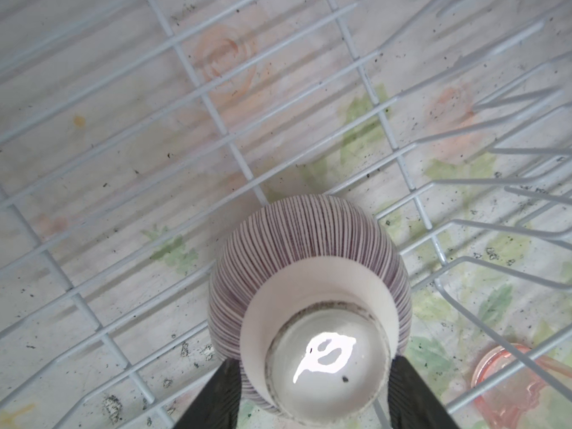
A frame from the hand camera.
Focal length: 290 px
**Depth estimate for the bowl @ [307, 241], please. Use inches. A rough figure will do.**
~5 in

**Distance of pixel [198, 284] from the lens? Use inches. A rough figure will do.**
~8 in

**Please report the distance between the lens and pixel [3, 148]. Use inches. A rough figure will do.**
~7 in

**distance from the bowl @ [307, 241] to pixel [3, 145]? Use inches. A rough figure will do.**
~7 in

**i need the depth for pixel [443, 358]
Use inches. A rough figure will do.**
~8 in

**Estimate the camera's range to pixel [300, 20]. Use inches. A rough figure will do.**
~7 in

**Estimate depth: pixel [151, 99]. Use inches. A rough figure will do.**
~7 in

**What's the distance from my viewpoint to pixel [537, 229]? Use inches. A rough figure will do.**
~8 in

